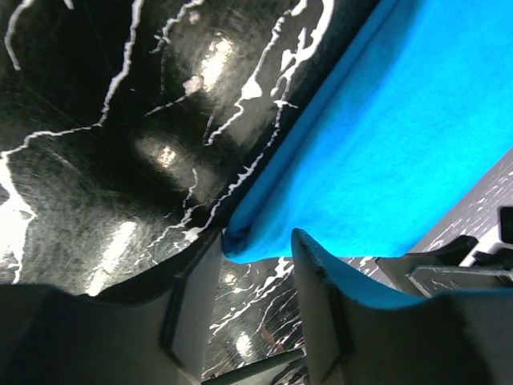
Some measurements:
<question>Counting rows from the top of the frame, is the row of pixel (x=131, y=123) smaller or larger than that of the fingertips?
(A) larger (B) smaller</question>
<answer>(B) smaller</answer>
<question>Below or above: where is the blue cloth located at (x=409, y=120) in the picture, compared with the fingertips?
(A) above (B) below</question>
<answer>(A) above</answer>
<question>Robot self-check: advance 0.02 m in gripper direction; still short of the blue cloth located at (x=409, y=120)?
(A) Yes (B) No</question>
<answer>(A) Yes</answer>
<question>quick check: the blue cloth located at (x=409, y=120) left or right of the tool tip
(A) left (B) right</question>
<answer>(B) right</answer>
